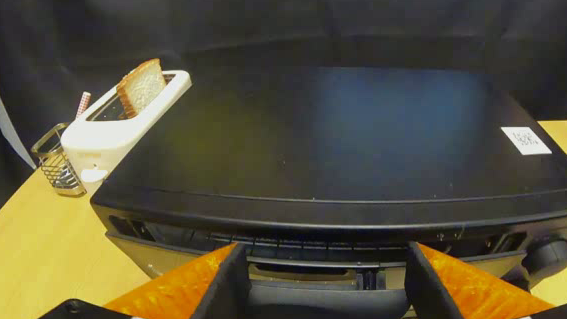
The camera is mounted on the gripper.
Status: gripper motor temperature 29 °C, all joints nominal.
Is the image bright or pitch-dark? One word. Bright
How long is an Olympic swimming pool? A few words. 50 metres long
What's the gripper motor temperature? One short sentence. The gripper motor temperature is 29 °C.
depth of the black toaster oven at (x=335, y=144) 19.9 centimetres.
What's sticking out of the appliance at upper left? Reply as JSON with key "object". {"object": "slice of bread"}
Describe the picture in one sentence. A gripper with orange-patterned fingers is in front of a black toaster oven on a yellowish table, with a white toaster holding bread and a small wire basket to the left.
